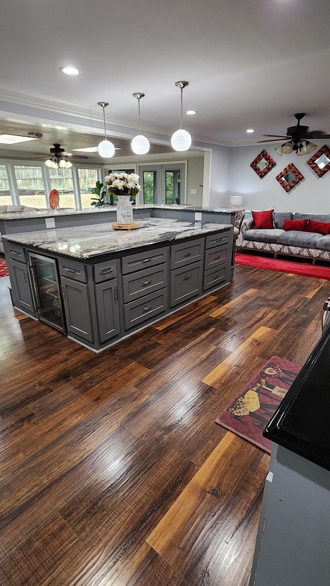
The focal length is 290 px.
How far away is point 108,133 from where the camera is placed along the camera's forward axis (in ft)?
15.7

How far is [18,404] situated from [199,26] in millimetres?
2896

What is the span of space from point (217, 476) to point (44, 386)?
4.51 ft

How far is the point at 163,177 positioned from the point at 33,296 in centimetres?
716

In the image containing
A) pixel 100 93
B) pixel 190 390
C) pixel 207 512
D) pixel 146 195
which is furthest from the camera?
pixel 146 195

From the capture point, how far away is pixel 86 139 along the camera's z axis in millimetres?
6293

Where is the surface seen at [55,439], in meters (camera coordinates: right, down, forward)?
(-0.65, 0.87, 1.73)

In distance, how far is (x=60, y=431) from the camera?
1.78m

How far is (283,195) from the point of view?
7.05 m

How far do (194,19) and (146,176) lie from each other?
796cm

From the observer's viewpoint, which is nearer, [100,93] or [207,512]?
[207,512]

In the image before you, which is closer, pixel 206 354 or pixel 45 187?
pixel 206 354

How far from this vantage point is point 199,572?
112 cm

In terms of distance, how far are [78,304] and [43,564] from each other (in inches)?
69.1

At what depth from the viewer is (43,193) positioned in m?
8.87

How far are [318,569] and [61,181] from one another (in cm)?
1027

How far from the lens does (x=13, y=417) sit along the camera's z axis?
190 centimetres

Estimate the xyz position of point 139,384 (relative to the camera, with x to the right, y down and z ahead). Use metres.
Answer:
(-0.19, 0.69, 2.20)

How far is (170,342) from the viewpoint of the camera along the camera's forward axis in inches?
110

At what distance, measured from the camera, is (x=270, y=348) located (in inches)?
106

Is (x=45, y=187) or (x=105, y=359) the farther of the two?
(x=45, y=187)

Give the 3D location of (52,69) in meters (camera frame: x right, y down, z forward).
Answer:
(-1.08, -2.14, 2.87)

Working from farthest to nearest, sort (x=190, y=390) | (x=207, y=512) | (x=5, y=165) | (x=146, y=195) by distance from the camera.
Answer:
1. (x=146, y=195)
2. (x=5, y=165)
3. (x=190, y=390)
4. (x=207, y=512)
